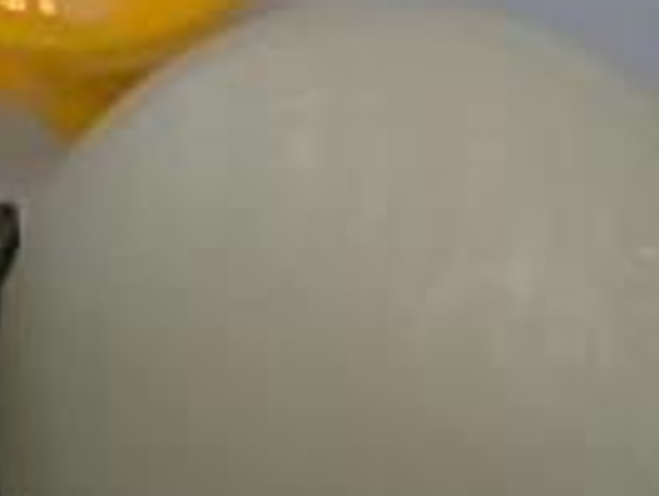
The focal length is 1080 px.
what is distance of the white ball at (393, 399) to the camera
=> Roughly 68 millimeters from the viewpoint.
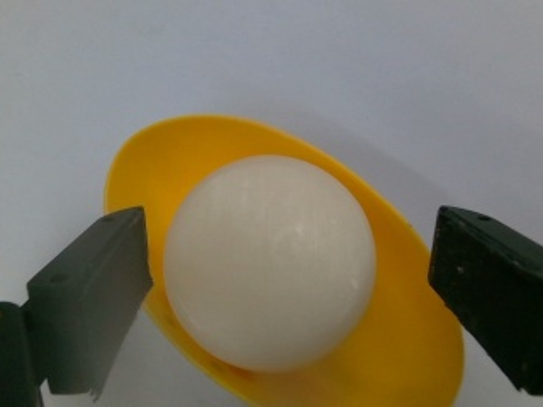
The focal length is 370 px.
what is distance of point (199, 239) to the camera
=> Roughly 111 millimeters from the viewpoint.
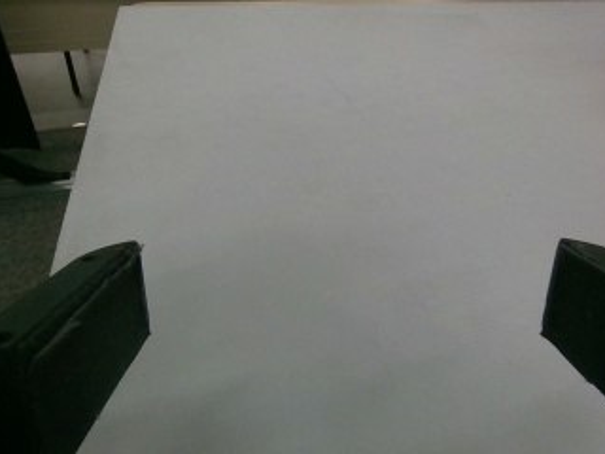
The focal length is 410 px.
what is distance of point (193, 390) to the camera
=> Roughly 127 millimeters from the viewpoint.
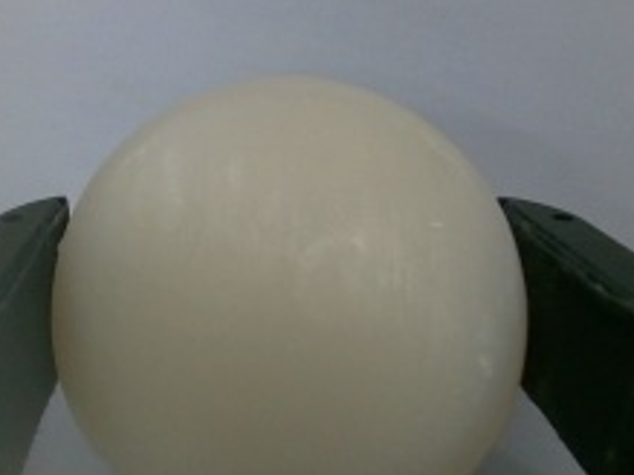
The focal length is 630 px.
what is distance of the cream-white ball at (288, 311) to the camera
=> Roughly 69 millimeters from the viewpoint.
